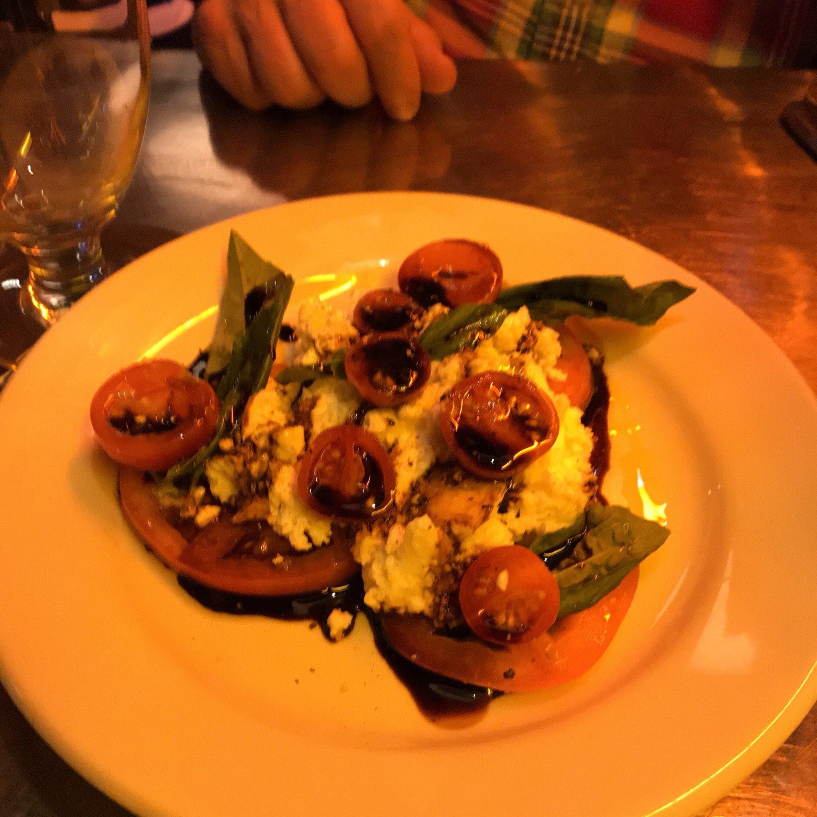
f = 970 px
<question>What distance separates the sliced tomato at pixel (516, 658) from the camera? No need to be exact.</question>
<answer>10 inches</answer>
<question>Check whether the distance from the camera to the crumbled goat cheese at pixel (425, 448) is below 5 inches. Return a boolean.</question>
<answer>false</answer>
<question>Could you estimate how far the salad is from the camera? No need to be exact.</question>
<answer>11 inches</answer>
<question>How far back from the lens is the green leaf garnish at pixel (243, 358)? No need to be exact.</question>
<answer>12 inches</answer>
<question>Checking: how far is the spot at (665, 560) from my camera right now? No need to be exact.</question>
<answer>11 inches</answer>
